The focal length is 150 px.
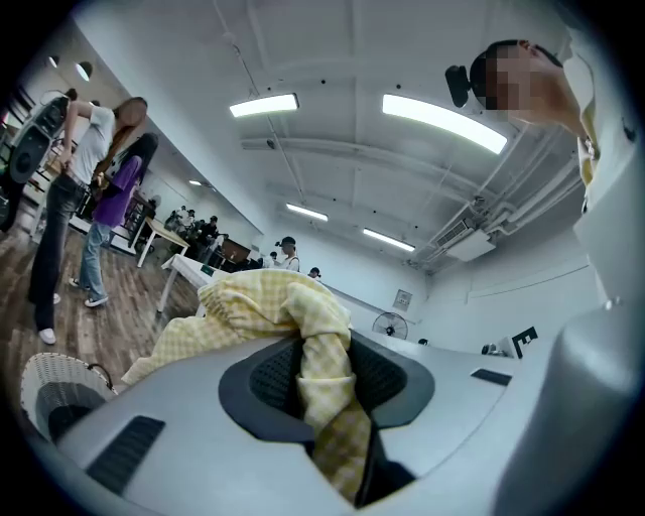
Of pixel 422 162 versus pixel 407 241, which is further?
pixel 407 241

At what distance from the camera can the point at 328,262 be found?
575.4cm

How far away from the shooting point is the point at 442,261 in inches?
165.61

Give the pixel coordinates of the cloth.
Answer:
[265, 299]

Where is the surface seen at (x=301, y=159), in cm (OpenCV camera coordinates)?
(-56.4, -254.0, 361.0)

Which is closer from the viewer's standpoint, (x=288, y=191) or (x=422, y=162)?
(x=422, y=162)

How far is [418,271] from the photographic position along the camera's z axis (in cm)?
509.0

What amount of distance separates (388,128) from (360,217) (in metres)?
2.802

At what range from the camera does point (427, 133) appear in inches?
70.96

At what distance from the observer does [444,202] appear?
2.733 meters

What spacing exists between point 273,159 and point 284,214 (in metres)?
2.704

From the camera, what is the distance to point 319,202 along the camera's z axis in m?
4.932

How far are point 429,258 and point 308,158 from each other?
14.837 ft

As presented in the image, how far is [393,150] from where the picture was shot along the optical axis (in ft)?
7.907

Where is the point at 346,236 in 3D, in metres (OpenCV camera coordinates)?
(0.884, -0.767, 5.831)

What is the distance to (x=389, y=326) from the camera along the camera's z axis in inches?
142.90

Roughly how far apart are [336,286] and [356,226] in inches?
89.25
